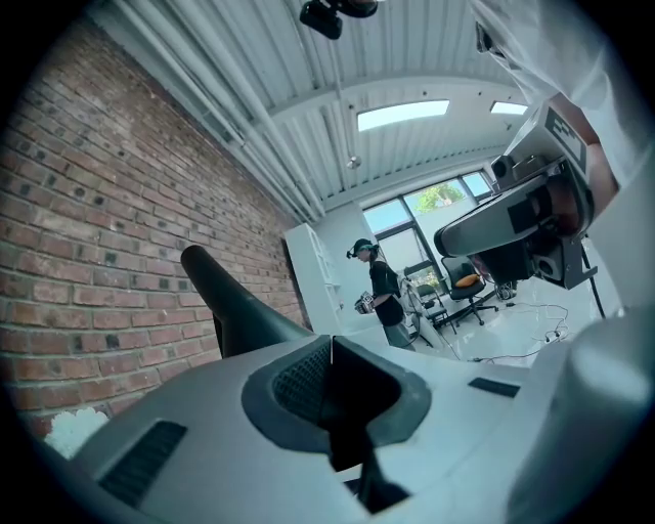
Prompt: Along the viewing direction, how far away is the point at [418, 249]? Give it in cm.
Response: 281.9 cm.

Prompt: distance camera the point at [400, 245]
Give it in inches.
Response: 113.7 in.

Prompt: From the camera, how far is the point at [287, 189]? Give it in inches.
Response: 72.9 in.

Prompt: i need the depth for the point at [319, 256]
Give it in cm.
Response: 154.8 cm.

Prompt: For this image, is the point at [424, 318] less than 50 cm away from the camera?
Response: No.

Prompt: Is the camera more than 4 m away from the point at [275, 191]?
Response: No.

